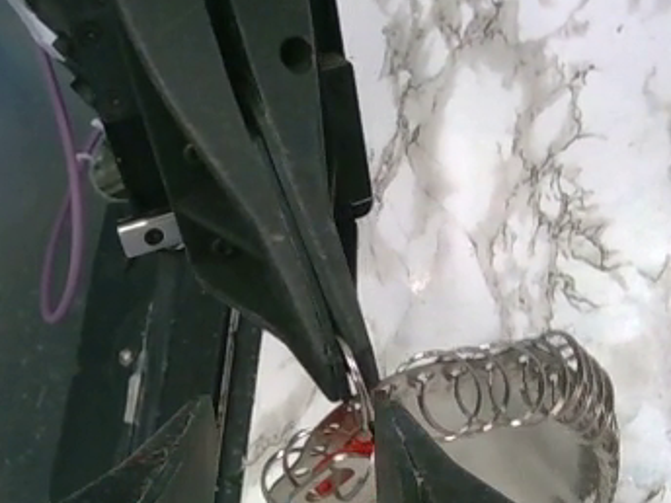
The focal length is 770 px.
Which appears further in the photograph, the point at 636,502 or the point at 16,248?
the point at 16,248

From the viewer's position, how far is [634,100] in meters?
0.495

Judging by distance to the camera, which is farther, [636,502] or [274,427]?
[274,427]

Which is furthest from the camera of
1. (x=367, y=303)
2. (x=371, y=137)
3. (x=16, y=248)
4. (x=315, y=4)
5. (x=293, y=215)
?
(x=16, y=248)

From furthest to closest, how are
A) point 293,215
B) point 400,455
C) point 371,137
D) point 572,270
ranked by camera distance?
point 371,137 → point 572,270 → point 293,215 → point 400,455

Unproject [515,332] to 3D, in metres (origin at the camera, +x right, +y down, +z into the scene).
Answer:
(0.108, 0.049, 0.457)

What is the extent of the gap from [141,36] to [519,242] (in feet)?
1.125

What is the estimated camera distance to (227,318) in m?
0.540

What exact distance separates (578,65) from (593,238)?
5.11 inches

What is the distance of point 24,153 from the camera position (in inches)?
27.46

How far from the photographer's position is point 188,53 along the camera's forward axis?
18.4cm

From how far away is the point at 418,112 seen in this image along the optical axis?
555 mm

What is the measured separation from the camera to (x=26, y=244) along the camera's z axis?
2.120ft

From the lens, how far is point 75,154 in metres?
0.659

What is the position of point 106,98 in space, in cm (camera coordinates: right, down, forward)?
(-6.1, -4.0, 20.6)

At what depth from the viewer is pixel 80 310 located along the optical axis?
0.592 metres

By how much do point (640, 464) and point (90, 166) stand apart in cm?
48.3

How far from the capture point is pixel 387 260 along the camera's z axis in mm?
512

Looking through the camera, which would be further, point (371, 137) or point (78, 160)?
point (78, 160)

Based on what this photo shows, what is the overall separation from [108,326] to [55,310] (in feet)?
0.187

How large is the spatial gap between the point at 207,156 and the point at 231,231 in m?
0.026

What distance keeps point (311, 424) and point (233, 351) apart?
0.083 meters

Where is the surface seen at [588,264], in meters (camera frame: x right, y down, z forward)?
(0.150, 0.008, 0.459)
